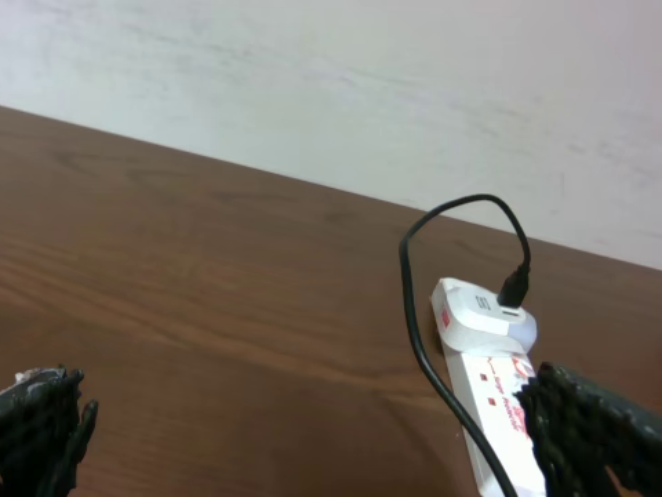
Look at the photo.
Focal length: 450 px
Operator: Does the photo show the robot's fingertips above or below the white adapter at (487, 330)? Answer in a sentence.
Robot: The robot's fingertips appear below the white adapter at (487, 330) in the photo.
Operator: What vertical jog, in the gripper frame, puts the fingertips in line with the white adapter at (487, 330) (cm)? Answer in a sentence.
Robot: You'd move 11.9 cm down.
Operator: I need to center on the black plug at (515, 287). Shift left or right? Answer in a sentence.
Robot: It's right for the black plug at (515, 287).
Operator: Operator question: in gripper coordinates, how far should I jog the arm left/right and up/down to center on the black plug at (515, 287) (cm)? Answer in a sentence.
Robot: It's 16.3 cm right and 9.5 cm down.
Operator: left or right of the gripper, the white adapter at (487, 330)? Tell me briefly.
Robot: Right, that's it.
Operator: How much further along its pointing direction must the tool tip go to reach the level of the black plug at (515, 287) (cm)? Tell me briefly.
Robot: 21.9 cm in the pointing direction.
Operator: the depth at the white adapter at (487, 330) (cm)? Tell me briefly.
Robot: Roughly 32.5 cm from the viewpoint.
